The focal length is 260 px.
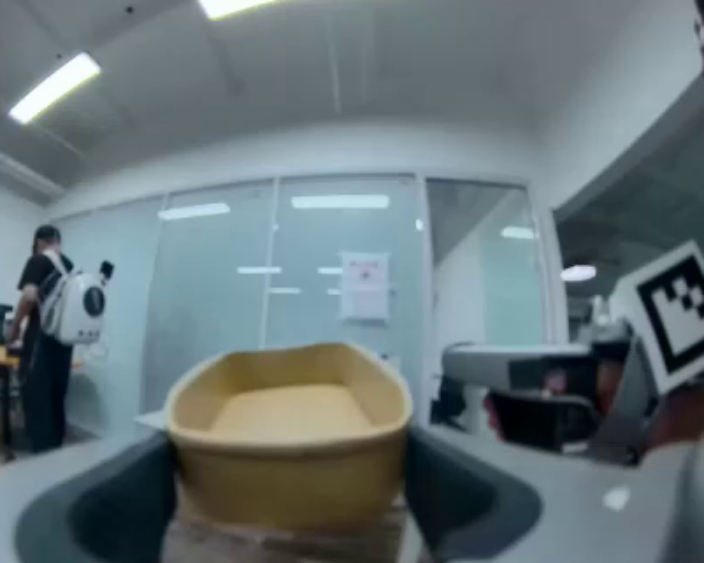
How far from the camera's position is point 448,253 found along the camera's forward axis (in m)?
1.957

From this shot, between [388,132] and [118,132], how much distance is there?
3.148m

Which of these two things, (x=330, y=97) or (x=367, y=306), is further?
(x=330, y=97)

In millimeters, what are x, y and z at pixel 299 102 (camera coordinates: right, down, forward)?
(-415, -1684, 2213)

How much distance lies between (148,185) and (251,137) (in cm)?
112.8

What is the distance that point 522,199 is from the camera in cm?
206.0

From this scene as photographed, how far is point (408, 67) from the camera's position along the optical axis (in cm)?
224.8

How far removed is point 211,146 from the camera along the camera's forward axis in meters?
2.110

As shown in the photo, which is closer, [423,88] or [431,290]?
[431,290]

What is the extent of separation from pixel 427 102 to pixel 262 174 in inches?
63.06

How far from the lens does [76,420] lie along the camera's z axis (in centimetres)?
146.6

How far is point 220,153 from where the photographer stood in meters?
2.083

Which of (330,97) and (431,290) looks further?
(330,97)

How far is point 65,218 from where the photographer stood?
77.75 inches

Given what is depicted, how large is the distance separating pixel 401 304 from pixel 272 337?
34.50 inches

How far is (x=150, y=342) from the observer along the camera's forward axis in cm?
165.8

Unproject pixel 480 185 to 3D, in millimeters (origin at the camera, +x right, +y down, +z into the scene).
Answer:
(1023, -755, 2040)
